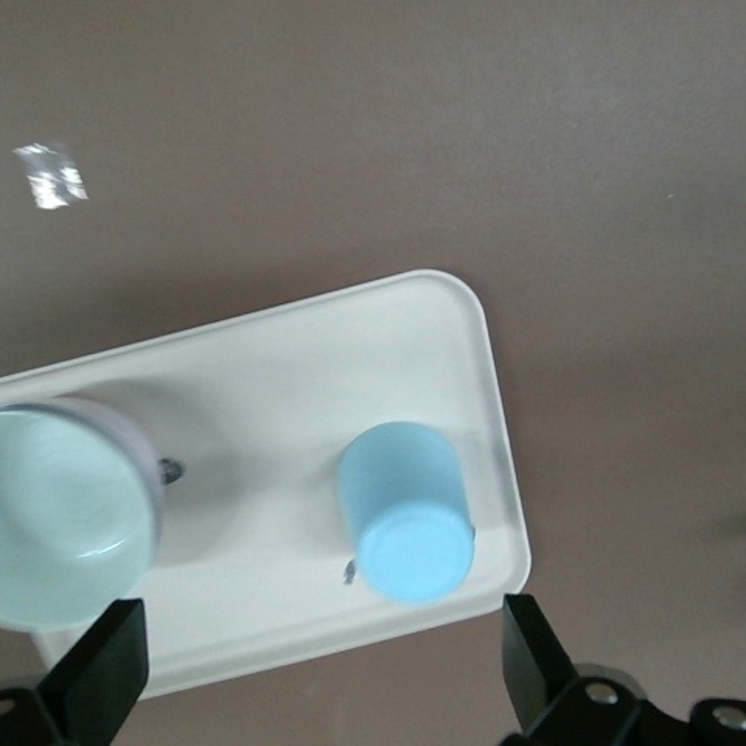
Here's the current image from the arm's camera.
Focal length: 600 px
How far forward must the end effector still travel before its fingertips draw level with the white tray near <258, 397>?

18.3 centimeters forward.

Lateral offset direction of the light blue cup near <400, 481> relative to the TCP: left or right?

Should be right.

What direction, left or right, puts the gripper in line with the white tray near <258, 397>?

Looks like left.

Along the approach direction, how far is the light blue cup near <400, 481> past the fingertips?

Still 13.3 centimeters.

